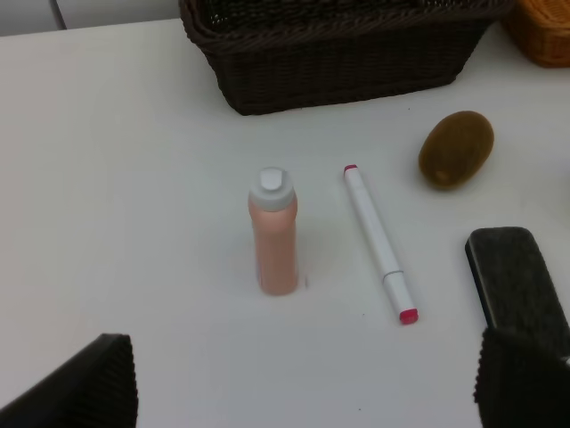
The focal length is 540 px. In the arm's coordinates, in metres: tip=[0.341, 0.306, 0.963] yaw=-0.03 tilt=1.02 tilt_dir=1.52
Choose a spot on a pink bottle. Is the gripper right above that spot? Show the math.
Pink bottle: pixel (272, 204)
Going straight down, the gripper lands: below the image
Offset right in the image ≈ -0.009 m
Offset up in the image ≈ 0.161 m
Image right, in the arm's axes = (cos(yaw), sin(yaw)) = (cos(-0.03), sin(-0.03)) = (1.000, -0.030)
Image up, in the arm's axes = (-sin(yaw), cos(yaw)) = (0.030, 1.000)
Move = offset right × image right + offset up × image up = -0.009 × (1.000, -0.030) + 0.161 × (0.030, 1.000) = (-0.004, 0.161) m
Goal = tip + move = (0.341, 0.306) + (-0.004, 0.161) = (0.337, 0.467) m
Length of the move = √((-0.004)² + 0.161²) = 0.161 m
Lined up (within 0.02 m)? 0.161 ≥ 0.02, so no
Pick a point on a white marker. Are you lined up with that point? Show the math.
White marker: pixel (390, 272)
Going straight down, the gripper lands: below the image
Offset right in the image ≈ 0.085 m
Offset up in the image ≈ 0.163 m
Image right, in the arm's axes = (cos(yaw), sin(yaw)) = (cos(-0.03), sin(-0.03)) = (1.000, -0.030)
Image up, in the arm's axes = (-sin(yaw), cos(yaw)) = (0.030, 1.000)
Move = offset right × image right + offset up × image up = 0.085 × (1.000, -0.030) + 0.163 × (0.030, 1.000) = (0.090, 0.160) m
Goal = tip + move = (0.341, 0.306) + (0.090, 0.160) = (0.431, 0.466) m
Length of the move = √(0.090² + 0.160²) = 0.184 m
Lined up (within 0.02 m)? 0.184 ≥ 0.02, so no
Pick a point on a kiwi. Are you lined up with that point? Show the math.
Kiwi: pixel (456, 149)
Going straight down, the gripper lands: below the image
Offset right in the image ≈ 0.147 m
Offset up in the image ≈ 0.267 m
Image right, in the arm's axes = (cos(yaw), sin(yaw)) = (cos(-0.03), sin(-0.03)) = (1.000, -0.030)
Image up, in the arm's axes = (-sin(yaw), cos(yaw)) = (0.030, 1.000)
Move = offset right × image right + offset up × image up = 0.147 × (1.000, -0.030) + 0.267 × (0.030, 1.000) = (0.155, 0.263) m
Goal = tip + move = (0.341, 0.306) + (0.155, 0.263) = (0.496, 0.569) m
Length of the move = √(0.155² + 0.263²) = 0.305 m
Lined up (within 0.02 m)? 0.305 ≥ 0.02, so no
